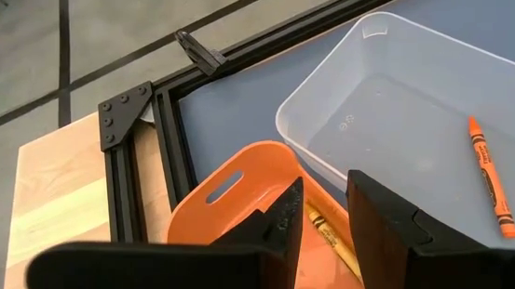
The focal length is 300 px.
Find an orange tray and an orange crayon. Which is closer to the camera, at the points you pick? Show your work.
Orange tray: at (264, 162), depth ≈ 22.4 cm
Orange crayon: at (508, 229), depth ≈ 20.1 cm
Depths: 20.1 < 22.4
Closer: orange crayon
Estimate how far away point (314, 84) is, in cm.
23.1
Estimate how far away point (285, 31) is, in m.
0.32
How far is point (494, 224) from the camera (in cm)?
20.8
